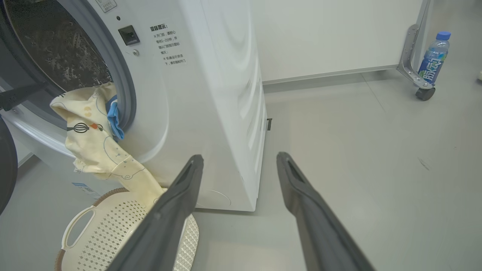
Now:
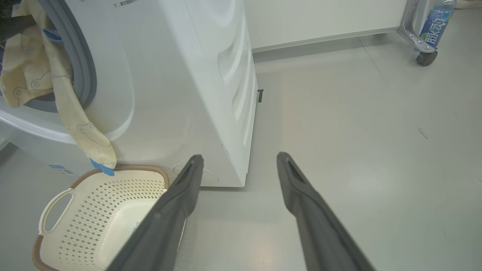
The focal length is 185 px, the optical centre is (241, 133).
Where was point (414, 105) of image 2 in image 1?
[415, 138]
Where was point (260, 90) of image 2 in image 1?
[269, 119]
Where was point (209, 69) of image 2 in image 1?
[230, 107]
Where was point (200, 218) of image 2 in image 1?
[211, 240]
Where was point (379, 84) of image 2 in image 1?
[381, 117]
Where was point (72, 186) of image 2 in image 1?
[94, 204]
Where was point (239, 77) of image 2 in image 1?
[252, 110]
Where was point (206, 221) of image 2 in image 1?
[217, 243]
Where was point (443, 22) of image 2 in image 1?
[438, 61]
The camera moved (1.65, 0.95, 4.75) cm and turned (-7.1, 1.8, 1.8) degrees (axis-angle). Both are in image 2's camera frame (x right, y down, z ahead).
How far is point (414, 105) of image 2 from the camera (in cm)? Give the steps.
In image 1: (415, 138)
Lens distortion: too large to triangulate
Depth by eye: about 51.8 cm
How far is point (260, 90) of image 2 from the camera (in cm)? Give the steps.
In image 1: (269, 119)
Lens distortion: small
Without the rotation = (269, 119) rotated by (7.1, -1.8, -1.8) degrees = (263, 95)
Shift in y = 95 - 90 = 5 px, too small to triangulate
Depth by eye: about 72.5 cm
